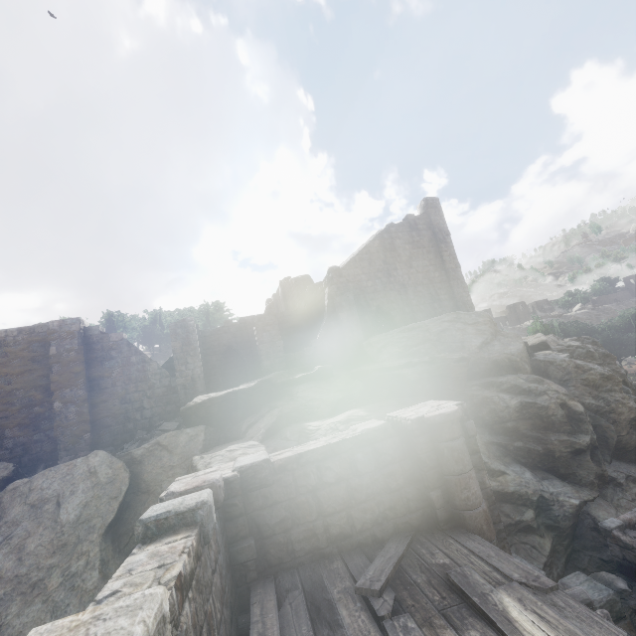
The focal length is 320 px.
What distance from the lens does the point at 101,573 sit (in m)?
9.29

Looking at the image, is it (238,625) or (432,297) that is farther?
(432,297)

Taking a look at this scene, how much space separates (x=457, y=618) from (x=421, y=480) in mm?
2487

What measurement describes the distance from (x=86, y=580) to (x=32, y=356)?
11.2m

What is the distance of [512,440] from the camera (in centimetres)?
1219

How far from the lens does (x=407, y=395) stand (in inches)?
569

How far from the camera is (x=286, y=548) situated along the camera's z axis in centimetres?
561

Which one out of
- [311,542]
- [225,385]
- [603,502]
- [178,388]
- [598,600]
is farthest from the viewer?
[225,385]

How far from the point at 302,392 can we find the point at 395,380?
440cm

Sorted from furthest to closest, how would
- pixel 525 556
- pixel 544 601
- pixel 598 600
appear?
pixel 525 556 > pixel 598 600 > pixel 544 601

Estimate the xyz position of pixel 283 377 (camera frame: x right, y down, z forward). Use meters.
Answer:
(-1.76, 3.04, 16.34)

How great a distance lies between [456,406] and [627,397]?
545 inches

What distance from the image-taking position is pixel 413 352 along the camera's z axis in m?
16.9

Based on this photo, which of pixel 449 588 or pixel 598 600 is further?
pixel 598 600

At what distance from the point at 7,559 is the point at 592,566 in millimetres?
17802

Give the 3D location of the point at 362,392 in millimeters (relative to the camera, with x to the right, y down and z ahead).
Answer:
(2147, 3594, 15438)

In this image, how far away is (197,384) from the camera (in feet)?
55.9

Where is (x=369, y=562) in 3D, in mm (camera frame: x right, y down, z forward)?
(848, 4059, 5270)

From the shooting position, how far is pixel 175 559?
2.83m

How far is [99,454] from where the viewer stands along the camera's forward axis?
38.0ft

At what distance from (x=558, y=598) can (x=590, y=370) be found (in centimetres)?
1450

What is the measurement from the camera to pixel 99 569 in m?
9.32
